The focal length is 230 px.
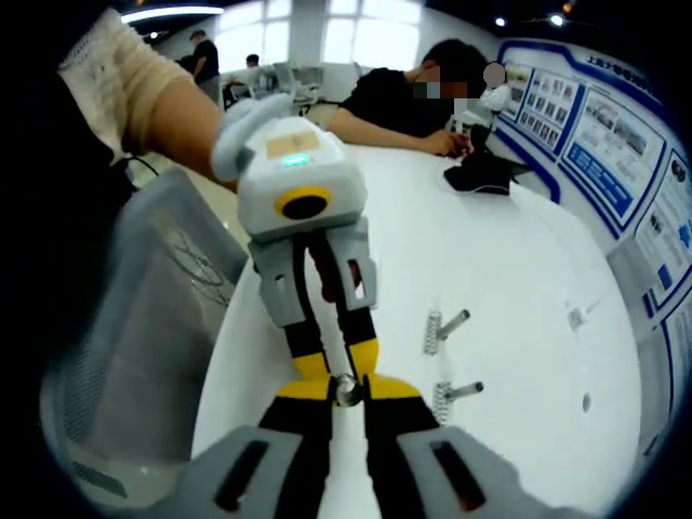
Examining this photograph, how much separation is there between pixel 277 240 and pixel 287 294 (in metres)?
0.04

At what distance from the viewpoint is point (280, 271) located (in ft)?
0.48

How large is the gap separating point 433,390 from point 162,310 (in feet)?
1.04

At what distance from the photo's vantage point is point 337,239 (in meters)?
0.15

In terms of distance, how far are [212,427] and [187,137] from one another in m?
0.31

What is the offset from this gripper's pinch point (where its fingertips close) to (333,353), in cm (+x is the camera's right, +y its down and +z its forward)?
(-2.1, 2.9, 10.2)

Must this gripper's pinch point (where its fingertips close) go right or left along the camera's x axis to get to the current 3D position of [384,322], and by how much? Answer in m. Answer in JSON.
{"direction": "right", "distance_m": 0.036}

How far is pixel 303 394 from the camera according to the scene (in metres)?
0.08

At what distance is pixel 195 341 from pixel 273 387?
0.15 m

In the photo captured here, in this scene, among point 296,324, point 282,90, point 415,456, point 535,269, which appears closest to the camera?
point 415,456

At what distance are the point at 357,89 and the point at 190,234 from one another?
1.954 ft

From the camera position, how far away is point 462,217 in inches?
15.87

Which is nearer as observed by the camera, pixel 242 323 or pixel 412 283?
pixel 242 323

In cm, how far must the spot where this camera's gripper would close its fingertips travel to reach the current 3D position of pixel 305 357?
3.6

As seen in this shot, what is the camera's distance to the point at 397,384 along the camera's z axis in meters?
0.09

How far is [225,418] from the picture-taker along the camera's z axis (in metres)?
0.17

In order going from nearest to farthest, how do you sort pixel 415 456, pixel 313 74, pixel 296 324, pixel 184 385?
pixel 415 456, pixel 296 324, pixel 184 385, pixel 313 74

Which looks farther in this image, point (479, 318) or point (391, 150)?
point (391, 150)

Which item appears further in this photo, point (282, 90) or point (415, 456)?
point (282, 90)

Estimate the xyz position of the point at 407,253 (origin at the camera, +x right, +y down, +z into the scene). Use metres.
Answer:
(0.084, -0.020, 0.326)

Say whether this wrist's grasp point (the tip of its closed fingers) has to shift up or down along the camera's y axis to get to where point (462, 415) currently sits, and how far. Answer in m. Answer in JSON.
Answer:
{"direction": "down", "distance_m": 0.103}

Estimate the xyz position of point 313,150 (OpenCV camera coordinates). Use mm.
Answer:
(-17, -52, 92)

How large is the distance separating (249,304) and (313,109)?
4399 millimetres

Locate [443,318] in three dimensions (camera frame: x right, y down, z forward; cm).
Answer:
(11.9, 6.5, 26.6)

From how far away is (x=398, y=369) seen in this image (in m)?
0.22

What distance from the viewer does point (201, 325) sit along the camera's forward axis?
27.3 centimetres

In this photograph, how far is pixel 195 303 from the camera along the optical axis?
0.27m
